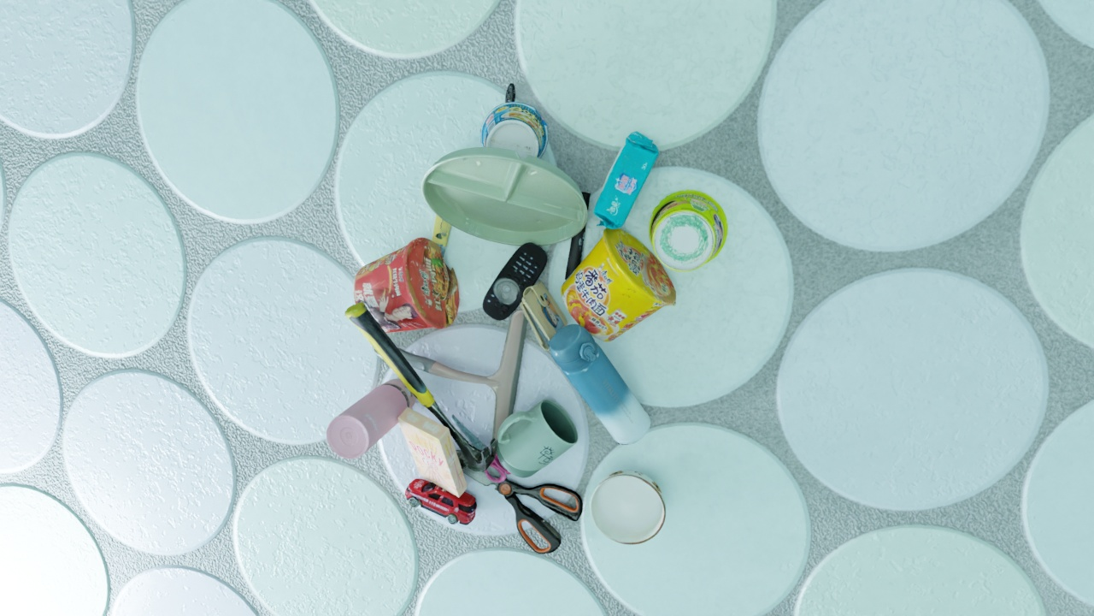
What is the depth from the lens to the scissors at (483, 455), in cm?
124.1
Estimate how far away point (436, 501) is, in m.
1.25
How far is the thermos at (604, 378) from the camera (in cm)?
110.8
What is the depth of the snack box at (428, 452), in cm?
121.2
